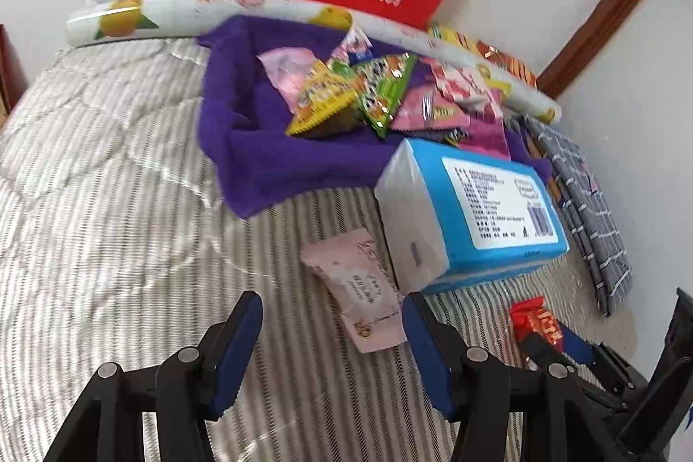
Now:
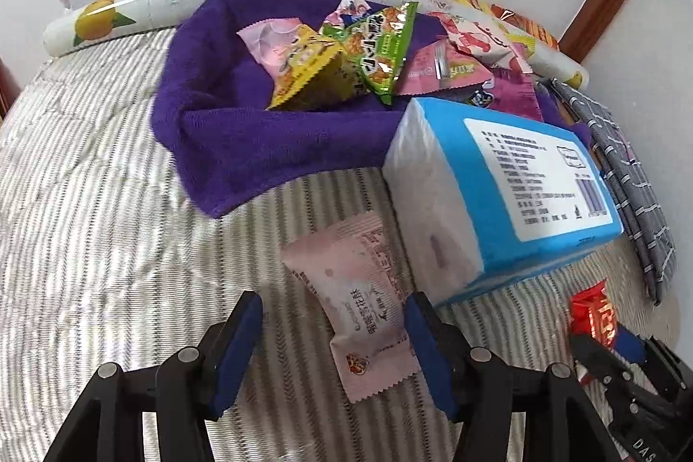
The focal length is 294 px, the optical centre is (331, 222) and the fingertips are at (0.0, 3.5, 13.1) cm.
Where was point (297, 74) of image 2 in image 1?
[316, 108]
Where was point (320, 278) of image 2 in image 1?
[329, 267]
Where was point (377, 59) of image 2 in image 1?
[377, 98]
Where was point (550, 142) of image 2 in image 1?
[509, 176]
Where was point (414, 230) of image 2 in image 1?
[398, 237]
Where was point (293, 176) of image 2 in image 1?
[307, 190]
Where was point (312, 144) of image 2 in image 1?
[326, 167]
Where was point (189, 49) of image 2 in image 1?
[226, 71]
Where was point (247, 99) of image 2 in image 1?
[266, 119]
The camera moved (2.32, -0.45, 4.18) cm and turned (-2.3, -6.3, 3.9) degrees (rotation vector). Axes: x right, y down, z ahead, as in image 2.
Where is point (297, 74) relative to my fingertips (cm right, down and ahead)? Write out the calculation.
Match in image 1: (316, 108)
Lens distortion: noticeable, but triangulation still works here
Without the rotation = (316, 108) rotated by (2.3, 6.3, -3.9) degrees = (340, 95)
Disparity in x = 340 - 297 = 43 px
Pixels from centre = 340 - 331 = 9 px
Depth = (focal length * move right - pixels from centre * move ahead) / disparity = (294 * 2.32 - 9 * 4.18) / 43 = (682.08 - 37.62) / 43 = 644.46 / 43 = 15.0 cm
Right of the camera ≈ -1.9 cm
Down from the camera ≈ -8.4 cm
From the fingertips = (right, down, depth) - fingertips = (-1.9, -8.4, 15.0) - (0.0, 3.5, 13.1) = (-1.9, -11.9, 1.9) cm
Between the fingers? no
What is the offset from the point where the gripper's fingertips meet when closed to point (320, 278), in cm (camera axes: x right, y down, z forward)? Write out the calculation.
Match in image 1: (329, 267)
Lens distortion: small
Without the rotation = (329, 267) rotated by (2.3, 6.3, -3.9) degrees = (364, 254)
Disparity in x = 364 - 320 = 44 px
Pixels from centre = 364 - 331 = 33 px
Depth = (focal length * move right - pixels from centre * move ahead) / disparity = (294 * 2.32 - 33 * 4.18) / 44 = (682.08 - 137.94) / 44 = 544.14 / 44 = 12.4 cm
Right of the camera = (x - centre x) * depth / focal length = (320 - 331) * 12.4 / 294 = -0.5 cm
Down from the camera = (y - centre y) * depth / focal length = (278 - 222) * 12.4 / 294 = 2.4 cm
From the fingertips = (right, down, depth) - fingertips = (-0.5, 2.4, 12.4) - (0.0, 3.5, 13.1) = (-0.5, -1.1, -0.7) cm
Between the fingers? maybe
